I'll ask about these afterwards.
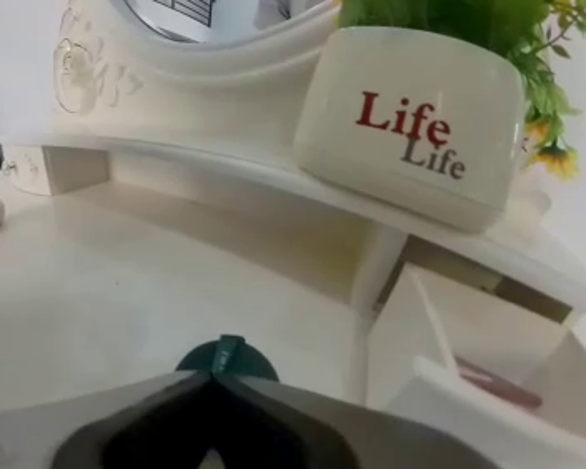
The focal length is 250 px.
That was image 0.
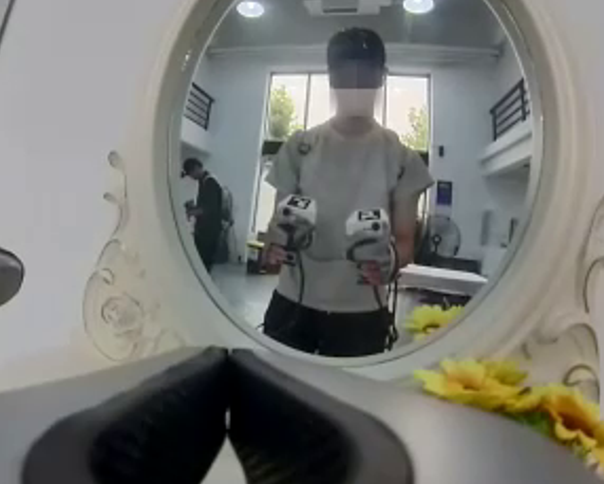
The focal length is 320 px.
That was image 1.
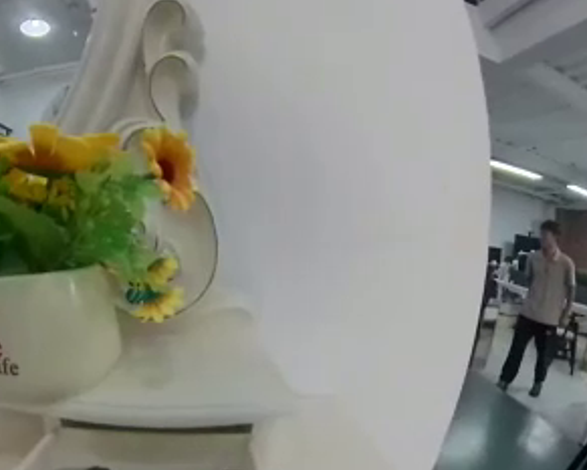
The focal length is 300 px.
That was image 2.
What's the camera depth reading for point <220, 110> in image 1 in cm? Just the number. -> 39.2
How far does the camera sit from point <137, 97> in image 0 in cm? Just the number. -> 26.8
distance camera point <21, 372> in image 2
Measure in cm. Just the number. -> 10.5
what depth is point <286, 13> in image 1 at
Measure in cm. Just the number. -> 36.3
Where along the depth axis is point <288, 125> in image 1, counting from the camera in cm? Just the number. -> 37.9
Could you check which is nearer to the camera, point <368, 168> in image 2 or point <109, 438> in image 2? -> point <109, 438> in image 2
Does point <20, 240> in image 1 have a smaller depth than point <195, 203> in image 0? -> nope
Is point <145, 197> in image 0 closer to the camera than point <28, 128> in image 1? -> yep
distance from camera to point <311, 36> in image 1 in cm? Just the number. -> 36.3
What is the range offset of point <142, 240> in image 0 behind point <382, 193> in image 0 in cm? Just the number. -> 8.7
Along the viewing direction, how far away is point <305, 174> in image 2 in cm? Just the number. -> 30.7
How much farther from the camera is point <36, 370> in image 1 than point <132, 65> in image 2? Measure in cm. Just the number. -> 8.7
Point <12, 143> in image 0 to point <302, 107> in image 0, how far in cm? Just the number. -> 38.4
